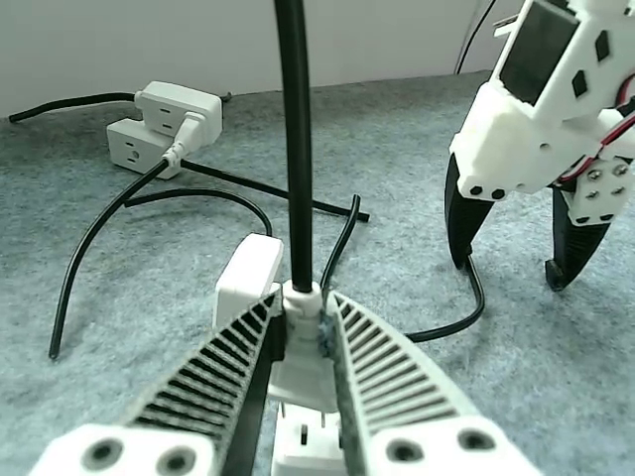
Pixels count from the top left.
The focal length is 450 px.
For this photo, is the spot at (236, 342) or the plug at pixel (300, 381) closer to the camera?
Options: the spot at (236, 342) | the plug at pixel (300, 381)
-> the spot at (236, 342)
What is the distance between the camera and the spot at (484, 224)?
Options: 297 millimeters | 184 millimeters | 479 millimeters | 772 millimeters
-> 297 millimeters
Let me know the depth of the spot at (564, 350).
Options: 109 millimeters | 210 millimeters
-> 210 millimeters
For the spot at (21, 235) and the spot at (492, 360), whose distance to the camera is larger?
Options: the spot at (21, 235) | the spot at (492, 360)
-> the spot at (21, 235)
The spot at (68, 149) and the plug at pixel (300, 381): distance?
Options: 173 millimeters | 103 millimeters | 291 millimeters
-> 291 millimeters
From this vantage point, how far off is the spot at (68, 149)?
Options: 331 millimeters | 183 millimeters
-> 331 millimeters
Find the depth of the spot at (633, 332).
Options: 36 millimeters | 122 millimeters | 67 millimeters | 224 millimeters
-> 224 millimeters
